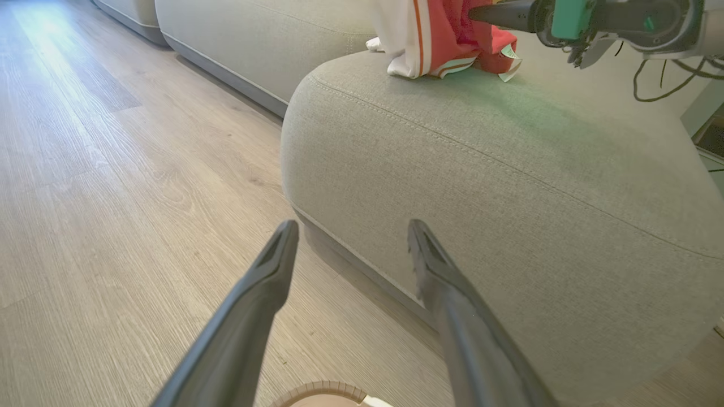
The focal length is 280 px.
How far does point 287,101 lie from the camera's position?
2.605ft

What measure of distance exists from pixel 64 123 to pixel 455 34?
1.087m

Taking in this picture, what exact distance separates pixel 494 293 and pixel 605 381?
0.151m

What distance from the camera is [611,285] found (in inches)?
9.15

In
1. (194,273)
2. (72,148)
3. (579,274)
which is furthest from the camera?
(72,148)

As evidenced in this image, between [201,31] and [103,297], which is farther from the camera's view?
[201,31]

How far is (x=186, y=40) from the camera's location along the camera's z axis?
3.441 ft

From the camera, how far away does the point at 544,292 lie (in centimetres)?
26.1

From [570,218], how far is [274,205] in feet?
1.831

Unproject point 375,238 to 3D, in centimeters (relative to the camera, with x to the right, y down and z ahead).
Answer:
(2.2, 6.1, 37.7)

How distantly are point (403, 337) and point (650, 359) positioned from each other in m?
0.309

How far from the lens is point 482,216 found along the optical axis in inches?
10.69

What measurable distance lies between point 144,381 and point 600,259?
55.9cm

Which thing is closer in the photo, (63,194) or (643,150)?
(643,150)

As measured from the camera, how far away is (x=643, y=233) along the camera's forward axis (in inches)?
8.80

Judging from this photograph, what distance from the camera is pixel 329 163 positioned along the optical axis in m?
0.376

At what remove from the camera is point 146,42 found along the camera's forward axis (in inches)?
53.88

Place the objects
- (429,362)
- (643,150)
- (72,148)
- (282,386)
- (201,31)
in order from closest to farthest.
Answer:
(643,150) < (282,386) < (429,362) < (72,148) < (201,31)

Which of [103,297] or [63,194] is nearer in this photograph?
[103,297]

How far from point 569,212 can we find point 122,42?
6.298ft

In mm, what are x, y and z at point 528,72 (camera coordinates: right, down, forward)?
(244, -176, 391)

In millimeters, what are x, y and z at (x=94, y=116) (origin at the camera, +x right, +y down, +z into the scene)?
(-822, -242, 825)

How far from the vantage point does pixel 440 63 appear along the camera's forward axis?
1.060 feet
